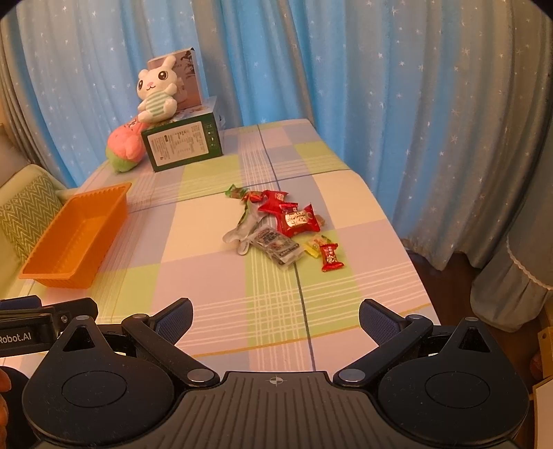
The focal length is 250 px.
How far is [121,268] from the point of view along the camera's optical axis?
1.350 ft

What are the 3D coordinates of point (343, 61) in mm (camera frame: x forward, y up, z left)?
(732, 623, -236)

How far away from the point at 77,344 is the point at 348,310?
300 millimetres

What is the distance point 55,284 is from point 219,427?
20.81 inches

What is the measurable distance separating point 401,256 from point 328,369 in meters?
0.20

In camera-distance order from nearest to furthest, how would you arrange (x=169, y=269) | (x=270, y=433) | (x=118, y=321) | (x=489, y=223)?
(x=270, y=433), (x=118, y=321), (x=169, y=269), (x=489, y=223)

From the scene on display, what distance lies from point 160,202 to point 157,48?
68.3 centimetres

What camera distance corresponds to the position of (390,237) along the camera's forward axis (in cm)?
39.1

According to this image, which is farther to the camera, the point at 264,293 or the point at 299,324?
the point at 264,293

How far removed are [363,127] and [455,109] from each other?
0.40 meters

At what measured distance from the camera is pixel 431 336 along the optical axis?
0.07 meters

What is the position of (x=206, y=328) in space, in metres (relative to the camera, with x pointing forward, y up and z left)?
(0.316, -0.118, 0.090)

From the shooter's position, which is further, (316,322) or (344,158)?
(344,158)

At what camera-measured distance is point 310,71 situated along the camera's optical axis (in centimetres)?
75.3

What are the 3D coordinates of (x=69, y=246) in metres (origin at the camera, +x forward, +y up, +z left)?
(0.477, -0.017, 0.495)

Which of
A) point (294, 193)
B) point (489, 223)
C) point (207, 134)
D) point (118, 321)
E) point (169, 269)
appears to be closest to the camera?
point (118, 321)

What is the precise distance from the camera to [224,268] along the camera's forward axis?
0.39 metres

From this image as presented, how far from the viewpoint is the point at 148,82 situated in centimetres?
54.1

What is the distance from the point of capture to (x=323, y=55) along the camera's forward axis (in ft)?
2.32

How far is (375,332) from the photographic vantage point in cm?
10.6

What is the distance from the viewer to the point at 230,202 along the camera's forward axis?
511 mm

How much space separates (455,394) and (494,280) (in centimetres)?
131.0
